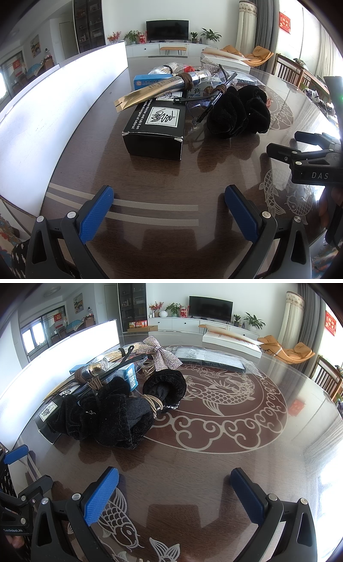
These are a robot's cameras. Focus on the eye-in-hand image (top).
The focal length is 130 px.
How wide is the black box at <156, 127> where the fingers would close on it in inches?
2.2 inches
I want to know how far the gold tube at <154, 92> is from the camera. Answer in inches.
6.0 inches
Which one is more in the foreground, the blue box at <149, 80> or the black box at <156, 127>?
the black box
